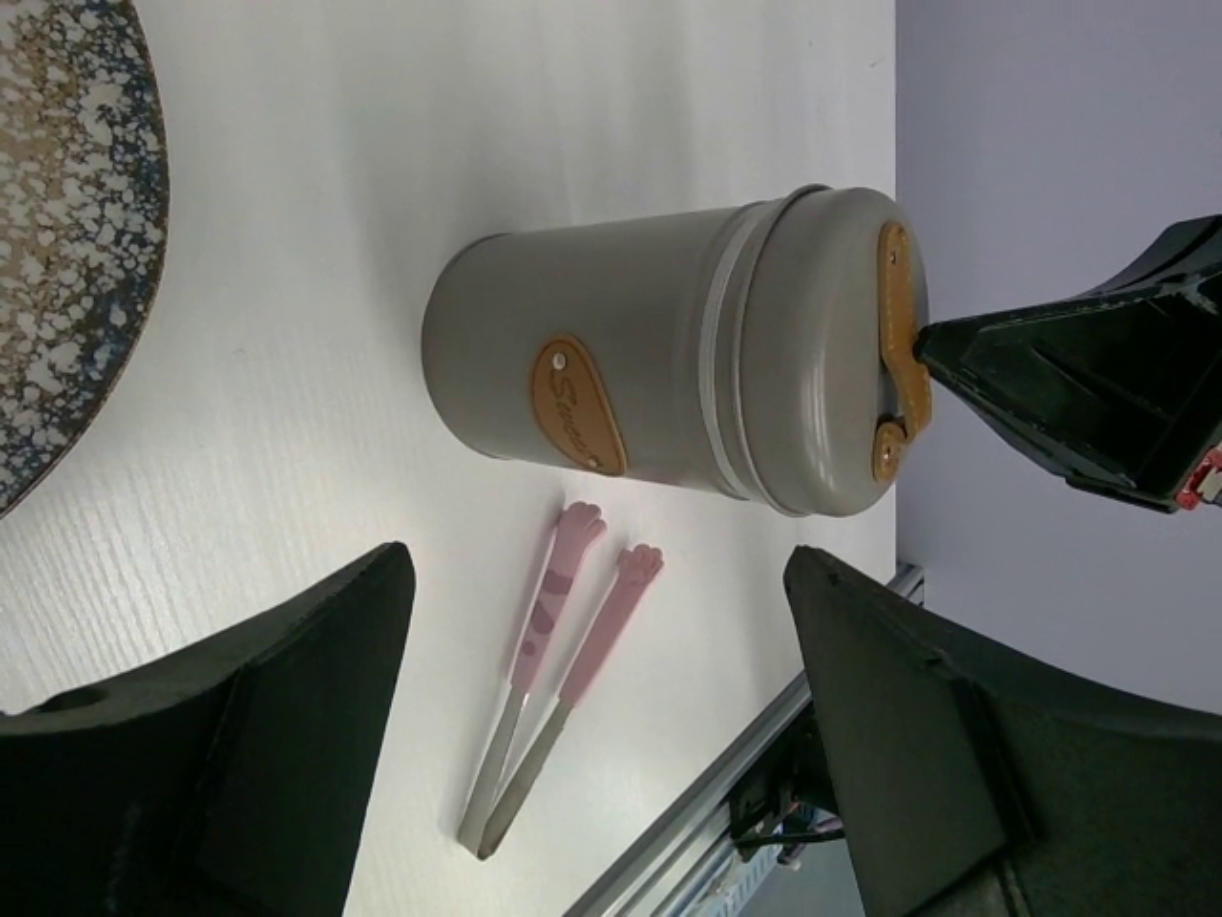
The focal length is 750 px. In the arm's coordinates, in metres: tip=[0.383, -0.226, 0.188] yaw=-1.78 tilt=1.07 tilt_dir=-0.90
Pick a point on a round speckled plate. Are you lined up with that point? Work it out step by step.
Round speckled plate: at (83, 132)
Spot straight below the gripper: (231, 475)
Offset right in the picture ≈ -0.041 m
Offset up in the picture ≈ 0.104 m
Picture right, in the arm's axes = (cos(yaw), sin(yaw)) = (cos(-1.78), sin(-1.78)) = (-0.208, -0.978)
Picture up, in the arm's axes = (-sin(yaw), cos(yaw)) = (0.978, -0.208)
Move = offset right · picture right + offset up · picture up = -0.041 · (-0.208, -0.978) + 0.104 · (0.978, -0.208) = (0.110, 0.018) m
Goal = tip + move = (0.383, -0.226) + (0.110, 0.018) = (0.493, -0.208) m
Distance to move = √(0.110² + 0.018²) = 0.111 m
Lined up (within 0.02 m)? 0.111 ≥ 0.02, so no
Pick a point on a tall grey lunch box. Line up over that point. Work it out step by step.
Tall grey lunch box: at (722, 352)
Spot straight below the gripper: (231, 475)
Offset right in the picture ≈ 0.079 m
Offset up in the picture ≈ 0.044 m
Picture right, in the arm's axes = (cos(yaw), sin(yaw)) = (cos(-1.78), sin(-1.78)) = (-0.208, -0.978)
Picture up, in the arm's axes = (-sin(yaw), cos(yaw)) = (0.978, -0.208)
Move = offset right · picture right + offset up · picture up = 0.079 · (-0.208, -0.978) + 0.044 · (0.978, -0.208) = (0.027, -0.086) m
Goal = tip + move = (0.383, -0.226) + (0.027, -0.086) = (0.410, -0.312) m
Distance to move = √(0.027² + (-0.086)²) = 0.090 m
Lined up to begin with (within 0.02 m)? 0.090 ≥ 0.02, so no
